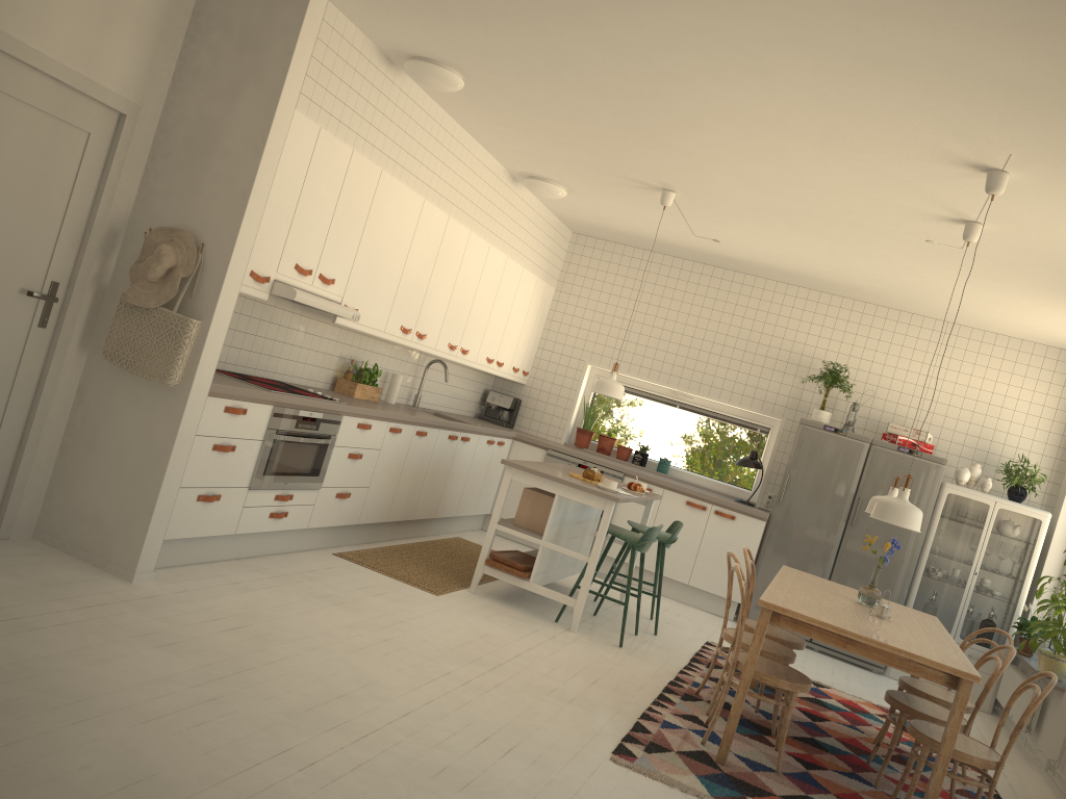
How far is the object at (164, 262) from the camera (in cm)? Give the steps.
Opposite edges: (181, 229), (142, 307)
Physical span ≈ 38.9 cm
Span in pixels = √((181 - 142)² + (307 - 229)²) = 87 px
Focal length ≈ 920 px
Depth = focal length × physical span / span in pixels = 920 × 38.9 / 87 = 411.4 cm
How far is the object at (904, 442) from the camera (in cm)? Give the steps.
Opposite edges: (881, 436), (933, 451)
Physical span ≈ 43.5 cm
Span in pixels = √((933 - 881)² + (451 - 436)²) = 54 px
Depth = focal length × physical span / span in pixels = 920 × 43.5 / 54 = 741.1 cm
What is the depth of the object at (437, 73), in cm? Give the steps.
Opposite edges: (403, 63), (461, 89)
Physical span ≈ 35.8 cm
Span in pixels = √((461 - 403)² + (89 - 63)²) = 64 px
Depth = focal length × physical span / span in pixels = 920 × 35.8 / 64 = 514.6 cm
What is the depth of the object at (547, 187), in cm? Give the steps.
Opposite edges: (522, 182), (567, 195)
Physical span ≈ 35.8 cm
Span in pixels = √((567 - 522)² + (195 - 182)²) = 47 px
Depth = focal length × physical span / span in pixels = 920 × 35.8 / 47 = 700.8 cm
